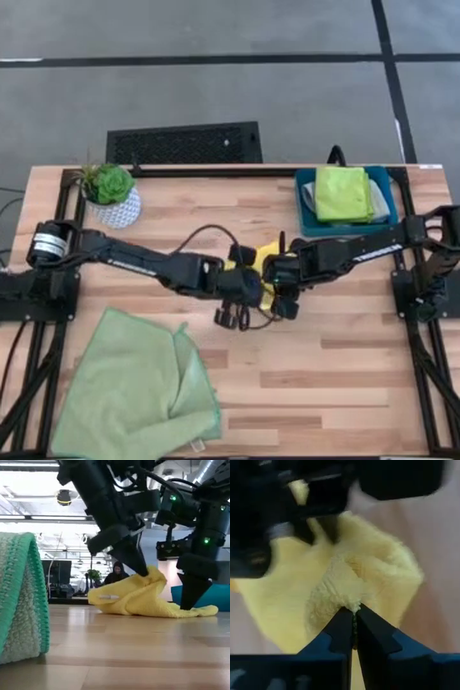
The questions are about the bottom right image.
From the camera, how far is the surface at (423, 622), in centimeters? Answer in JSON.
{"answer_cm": 16.2}

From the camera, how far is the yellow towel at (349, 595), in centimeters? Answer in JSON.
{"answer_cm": 10.3}

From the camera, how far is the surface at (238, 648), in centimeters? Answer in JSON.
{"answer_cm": 22.7}

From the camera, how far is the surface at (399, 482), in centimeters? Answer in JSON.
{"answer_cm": 9.1}

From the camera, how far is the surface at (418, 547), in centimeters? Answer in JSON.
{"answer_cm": 17.0}

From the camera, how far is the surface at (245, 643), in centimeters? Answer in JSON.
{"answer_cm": 22.4}

